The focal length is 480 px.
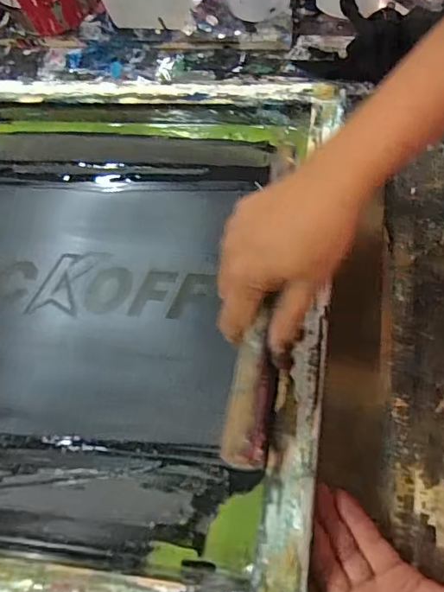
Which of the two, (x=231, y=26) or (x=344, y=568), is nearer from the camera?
(x=344, y=568)

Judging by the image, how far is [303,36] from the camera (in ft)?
1.80

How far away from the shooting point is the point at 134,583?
39.3cm

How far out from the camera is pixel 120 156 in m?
0.55

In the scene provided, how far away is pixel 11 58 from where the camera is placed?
650mm

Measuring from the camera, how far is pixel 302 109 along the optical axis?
0.47 metres

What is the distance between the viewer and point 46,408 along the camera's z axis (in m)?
0.49

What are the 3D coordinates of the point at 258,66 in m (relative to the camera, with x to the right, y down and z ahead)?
(0.045, -0.289, 0.550)

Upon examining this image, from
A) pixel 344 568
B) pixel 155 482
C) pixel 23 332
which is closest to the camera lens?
pixel 344 568

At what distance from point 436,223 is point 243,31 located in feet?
1.11

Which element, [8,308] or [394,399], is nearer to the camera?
[394,399]

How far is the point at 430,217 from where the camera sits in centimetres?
45.6

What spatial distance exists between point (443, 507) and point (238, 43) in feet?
1.72

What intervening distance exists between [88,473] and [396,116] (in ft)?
1.21

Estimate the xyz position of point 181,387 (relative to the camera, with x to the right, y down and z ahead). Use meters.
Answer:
(-0.027, 0.066, 0.464)

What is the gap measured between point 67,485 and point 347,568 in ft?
0.73

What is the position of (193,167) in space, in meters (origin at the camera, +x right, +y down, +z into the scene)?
(-0.027, -0.148, 0.519)

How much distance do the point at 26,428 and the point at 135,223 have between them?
19.7cm

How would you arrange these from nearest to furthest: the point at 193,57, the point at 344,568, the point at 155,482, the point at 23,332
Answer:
the point at 344,568, the point at 155,482, the point at 23,332, the point at 193,57

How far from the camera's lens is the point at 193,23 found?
0.58 meters

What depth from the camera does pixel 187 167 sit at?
1.712ft

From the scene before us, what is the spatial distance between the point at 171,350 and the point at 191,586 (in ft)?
0.56

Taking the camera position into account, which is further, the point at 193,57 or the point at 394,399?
the point at 193,57
